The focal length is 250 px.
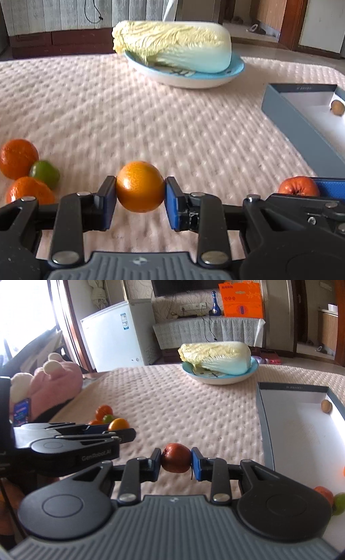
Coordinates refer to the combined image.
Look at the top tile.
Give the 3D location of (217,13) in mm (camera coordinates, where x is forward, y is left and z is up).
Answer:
(2021, -424, 1112)

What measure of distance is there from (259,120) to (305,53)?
109.99 inches

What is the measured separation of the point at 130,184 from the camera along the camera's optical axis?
141 mm

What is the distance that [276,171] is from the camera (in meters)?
0.258

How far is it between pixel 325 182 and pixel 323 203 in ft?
0.134

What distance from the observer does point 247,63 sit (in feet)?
1.648

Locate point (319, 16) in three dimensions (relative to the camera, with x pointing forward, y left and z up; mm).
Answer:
(2244, -1710, 1335)

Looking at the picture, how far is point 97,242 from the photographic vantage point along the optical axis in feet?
0.567

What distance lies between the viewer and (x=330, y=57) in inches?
103.76

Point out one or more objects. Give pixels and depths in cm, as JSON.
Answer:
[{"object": "blue plate", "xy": [185, 78], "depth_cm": 33.7}, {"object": "napa cabbage", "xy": [171, 45], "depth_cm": 37.5}, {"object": "green lime", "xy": [45, 173], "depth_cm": 18.9}]

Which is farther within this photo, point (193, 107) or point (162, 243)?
point (193, 107)

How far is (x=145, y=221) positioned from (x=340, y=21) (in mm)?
3348

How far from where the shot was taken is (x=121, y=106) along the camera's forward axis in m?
0.319

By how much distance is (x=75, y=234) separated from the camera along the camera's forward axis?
0.230ft

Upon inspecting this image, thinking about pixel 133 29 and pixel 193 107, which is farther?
pixel 133 29

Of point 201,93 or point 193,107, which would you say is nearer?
point 193,107

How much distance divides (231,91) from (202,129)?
4.94 inches

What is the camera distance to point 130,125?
11.47 inches
